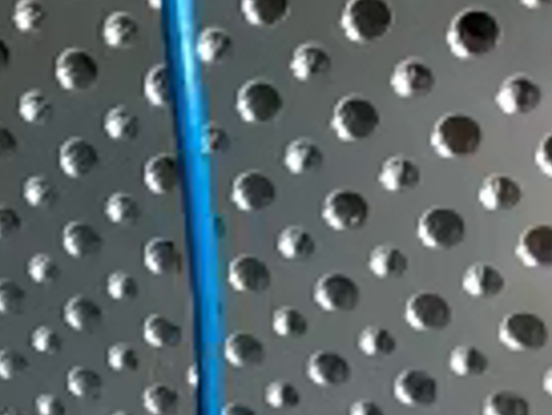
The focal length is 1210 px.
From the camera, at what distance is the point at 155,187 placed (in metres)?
0.27

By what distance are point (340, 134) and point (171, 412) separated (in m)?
0.09

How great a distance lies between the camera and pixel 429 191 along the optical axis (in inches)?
9.74

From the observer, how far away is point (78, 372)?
0.30 metres

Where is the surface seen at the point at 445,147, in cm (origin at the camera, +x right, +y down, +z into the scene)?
(3.3, -1.2, 24.4)

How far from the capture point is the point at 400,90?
9.46 inches

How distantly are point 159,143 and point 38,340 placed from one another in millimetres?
67

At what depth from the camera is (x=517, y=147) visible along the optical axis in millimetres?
238

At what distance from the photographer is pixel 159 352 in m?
0.28

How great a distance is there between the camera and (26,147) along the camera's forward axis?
270mm

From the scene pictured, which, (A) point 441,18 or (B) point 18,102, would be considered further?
(B) point 18,102

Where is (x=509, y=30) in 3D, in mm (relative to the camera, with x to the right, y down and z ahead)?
(43, -32, 229)

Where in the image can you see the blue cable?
[187, 147]

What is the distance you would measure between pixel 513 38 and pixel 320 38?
0.04 m

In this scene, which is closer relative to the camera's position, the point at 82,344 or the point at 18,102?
the point at 18,102

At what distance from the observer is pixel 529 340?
258mm

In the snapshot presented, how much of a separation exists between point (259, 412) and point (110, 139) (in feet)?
0.24
